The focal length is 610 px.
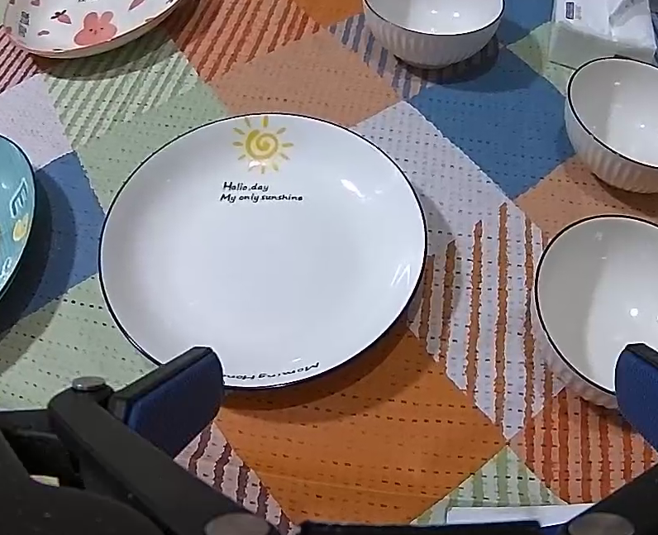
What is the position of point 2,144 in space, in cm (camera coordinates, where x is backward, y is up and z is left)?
(-42.0, 8.7, 25.4)

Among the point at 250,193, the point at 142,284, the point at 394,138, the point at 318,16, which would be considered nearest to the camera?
the point at 142,284

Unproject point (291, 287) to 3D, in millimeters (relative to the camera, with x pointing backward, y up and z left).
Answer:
(-383, -12, 23)

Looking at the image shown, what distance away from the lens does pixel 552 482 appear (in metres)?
0.315

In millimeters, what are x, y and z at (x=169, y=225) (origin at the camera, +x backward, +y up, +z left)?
(-403, 27, 107)

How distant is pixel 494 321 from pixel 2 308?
1.073 ft

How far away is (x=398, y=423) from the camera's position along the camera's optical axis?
33.9 centimetres

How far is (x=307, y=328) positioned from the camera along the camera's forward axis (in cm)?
36.6

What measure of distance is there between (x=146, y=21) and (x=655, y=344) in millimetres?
506

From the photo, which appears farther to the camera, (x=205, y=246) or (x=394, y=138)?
(x=394, y=138)

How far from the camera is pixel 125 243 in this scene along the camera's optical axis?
0.381 meters

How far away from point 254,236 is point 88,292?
11.8 cm

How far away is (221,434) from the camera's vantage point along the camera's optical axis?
33.7cm

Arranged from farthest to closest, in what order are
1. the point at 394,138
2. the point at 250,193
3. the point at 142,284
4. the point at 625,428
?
the point at 394,138 > the point at 250,193 > the point at 142,284 > the point at 625,428

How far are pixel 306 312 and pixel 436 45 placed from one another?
0.230m

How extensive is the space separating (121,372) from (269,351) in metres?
0.094

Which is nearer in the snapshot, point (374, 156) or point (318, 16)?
point (374, 156)

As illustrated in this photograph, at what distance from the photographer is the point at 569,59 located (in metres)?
0.494

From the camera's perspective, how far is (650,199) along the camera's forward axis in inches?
16.58

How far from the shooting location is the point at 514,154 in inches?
17.65

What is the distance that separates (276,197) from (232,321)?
9.6 centimetres

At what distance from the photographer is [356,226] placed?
1.318 ft
